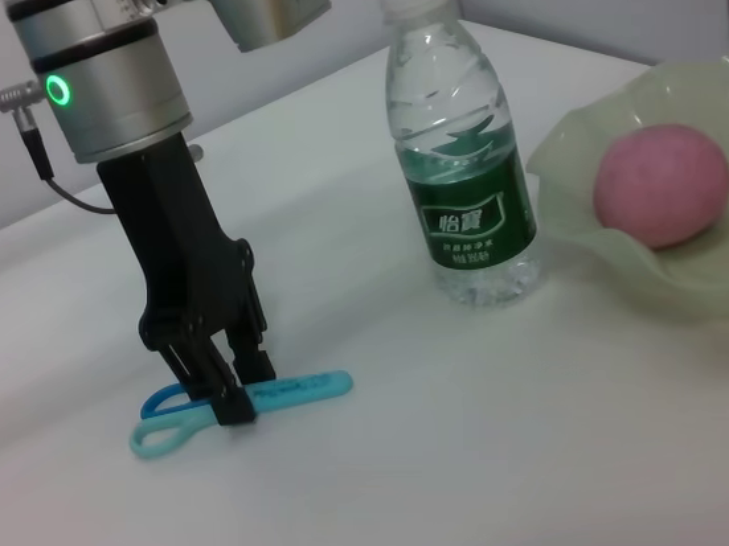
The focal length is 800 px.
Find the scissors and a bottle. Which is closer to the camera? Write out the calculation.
Scissors: at (274, 395), depth ≈ 42.3 cm
Bottle: at (447, 102), depth ≈ 37.1 cm
Compare the depths: 37.1 < 42.3
Closer: bottle
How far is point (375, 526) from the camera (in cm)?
33.8
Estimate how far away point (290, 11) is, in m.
0.33
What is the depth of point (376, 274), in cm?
49.7
